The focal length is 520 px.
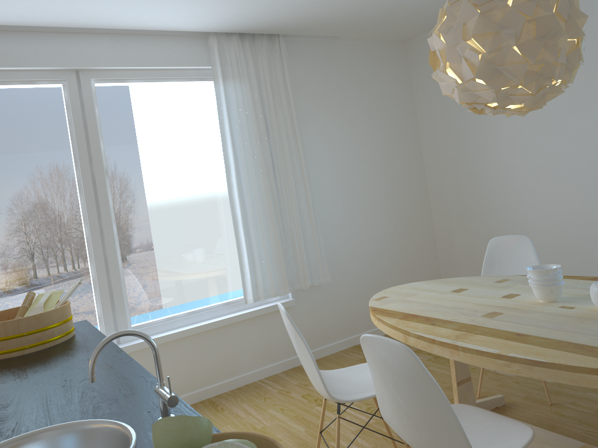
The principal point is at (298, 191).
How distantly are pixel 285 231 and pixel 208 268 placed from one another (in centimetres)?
67

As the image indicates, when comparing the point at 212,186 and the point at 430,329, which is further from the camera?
the point at 212,186

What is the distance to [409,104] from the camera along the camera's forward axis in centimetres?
506

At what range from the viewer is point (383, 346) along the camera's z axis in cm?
165

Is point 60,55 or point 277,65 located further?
point 277,65

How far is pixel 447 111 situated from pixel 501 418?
11.0ft

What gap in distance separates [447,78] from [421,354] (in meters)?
2.54

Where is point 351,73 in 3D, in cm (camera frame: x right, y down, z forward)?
(48, -108, 472)

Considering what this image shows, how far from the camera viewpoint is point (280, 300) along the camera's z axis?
4.20m

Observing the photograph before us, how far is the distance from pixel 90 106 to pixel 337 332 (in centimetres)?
266

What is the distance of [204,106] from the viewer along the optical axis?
406 cm

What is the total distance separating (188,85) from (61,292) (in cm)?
212

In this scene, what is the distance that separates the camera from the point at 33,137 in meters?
3.42

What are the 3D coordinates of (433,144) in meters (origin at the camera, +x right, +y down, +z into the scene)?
(1.29, -0.45, 4.98)

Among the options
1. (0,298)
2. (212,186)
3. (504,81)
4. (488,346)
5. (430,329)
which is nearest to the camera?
(488,346)

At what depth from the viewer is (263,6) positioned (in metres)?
3.56

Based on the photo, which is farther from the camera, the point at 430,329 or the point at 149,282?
the point at 149,282

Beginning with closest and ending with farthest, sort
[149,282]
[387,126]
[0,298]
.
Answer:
[0,298] < [149,282] < [387,126]

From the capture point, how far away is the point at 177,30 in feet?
12.4

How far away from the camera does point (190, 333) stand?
3.72 m

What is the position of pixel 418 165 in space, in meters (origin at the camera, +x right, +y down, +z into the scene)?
(1.17, -0.26, 5.06)

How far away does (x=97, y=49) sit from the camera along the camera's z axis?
11.8ft

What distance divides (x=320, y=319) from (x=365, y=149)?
157cm
